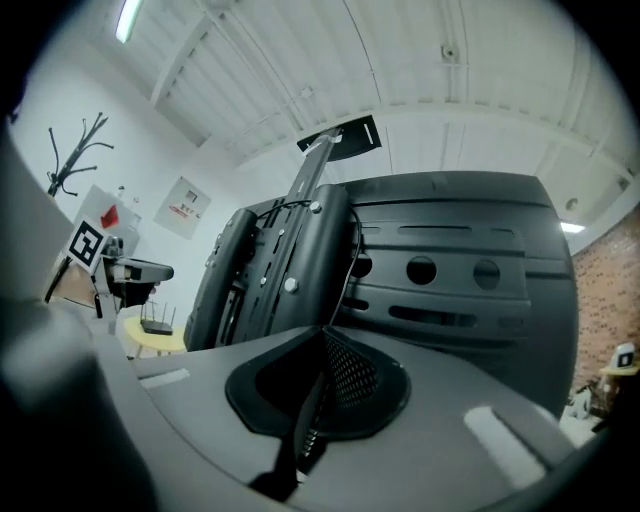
How far does the camera sit from pixel (x=404, y=211) in centimetres? Return JSON. Answer: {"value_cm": 24.7}
Pixel (x=425, y=169) — depth in centimetres? Return JSON. Answer: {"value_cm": 133.5}
Which is further off, pixel (x=238, y=173) or pixel (x=407, y=191)? Return JSON. Answer: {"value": "pixel (x=238, y=173)"}
Do you think pixel (x=237, y=268) or pixel (x=278, y=185) is closer to the camera? Return JSON. Answer: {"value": "pixel (x=237, y=268)"}
What's the camera's distance to pixel (x=428, y=203) in centimetres? Return JSON. Answer: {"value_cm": 23.0}
how far away is pixel (x=237, y=268) from pixel (x=238, y=173)
[centimetres] Return JSON. Answer: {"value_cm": 222.2}
